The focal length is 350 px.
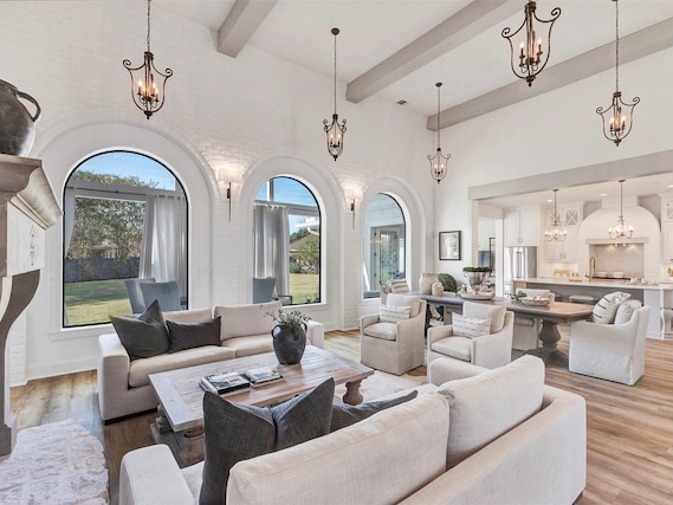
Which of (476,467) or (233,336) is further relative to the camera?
(233,336)

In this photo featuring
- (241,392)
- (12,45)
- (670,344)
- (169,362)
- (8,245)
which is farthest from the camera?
(670,344)

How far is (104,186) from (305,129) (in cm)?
302

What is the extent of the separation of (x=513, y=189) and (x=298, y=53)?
14.5 feet

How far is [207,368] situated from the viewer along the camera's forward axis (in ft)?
9.24

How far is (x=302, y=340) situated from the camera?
2913mm

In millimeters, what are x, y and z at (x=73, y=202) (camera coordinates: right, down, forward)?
(-3151, -598, 4237)

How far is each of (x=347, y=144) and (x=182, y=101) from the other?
109 inches

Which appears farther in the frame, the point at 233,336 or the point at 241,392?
the point at 233,336

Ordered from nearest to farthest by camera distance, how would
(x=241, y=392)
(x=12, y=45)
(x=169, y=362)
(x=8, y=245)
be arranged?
(x=8, y=245), (x=241, y=392), (x=169, y=362), (x=12, y=45)

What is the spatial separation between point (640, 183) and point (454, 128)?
3.94 meters

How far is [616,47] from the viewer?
466cm

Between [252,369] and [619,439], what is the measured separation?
2789mm

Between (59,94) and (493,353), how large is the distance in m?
5.41

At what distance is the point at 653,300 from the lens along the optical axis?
5.77m

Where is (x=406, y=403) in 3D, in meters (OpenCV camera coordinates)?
(0.25, 0.54, 1.23)

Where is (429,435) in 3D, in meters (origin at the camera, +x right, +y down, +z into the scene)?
(0.31, 0.61, 1.15)

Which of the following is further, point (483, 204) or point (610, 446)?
point (483, 204)

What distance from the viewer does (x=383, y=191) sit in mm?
6924

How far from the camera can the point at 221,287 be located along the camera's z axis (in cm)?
496

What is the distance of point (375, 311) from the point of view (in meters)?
7.00

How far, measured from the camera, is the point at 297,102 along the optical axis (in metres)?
5.72

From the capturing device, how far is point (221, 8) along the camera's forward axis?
14.7ft
